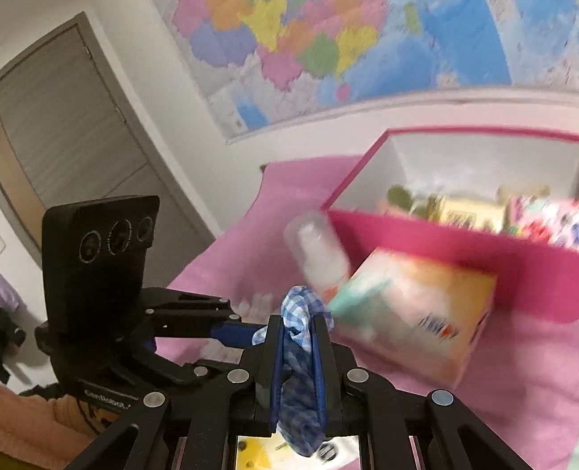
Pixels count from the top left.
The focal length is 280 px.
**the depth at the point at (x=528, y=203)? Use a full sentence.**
The distance between the lens and the point at (x=528, y=203) is 145 mm.

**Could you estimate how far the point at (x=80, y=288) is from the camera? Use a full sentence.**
In camera coordinates, the point at (x=80, y=288) has a depth of 108 mm.

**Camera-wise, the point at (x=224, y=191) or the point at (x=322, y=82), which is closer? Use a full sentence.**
Comparing the point at (x=224, y=191) and the point at (x=322, y=82), the smaller distance from the camera belongs to the point at (x=322, y=82).

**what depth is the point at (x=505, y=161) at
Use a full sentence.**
From where the picture was taken, the point at (x=505, y=161) is about 244 mm away.

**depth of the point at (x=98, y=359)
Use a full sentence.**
The point at (x=98, y=359) appears at a camera distance of 101 mm.

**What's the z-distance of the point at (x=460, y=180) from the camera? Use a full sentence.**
The point at (x=460, y=180) lies at roughly 318 mm from the camera.

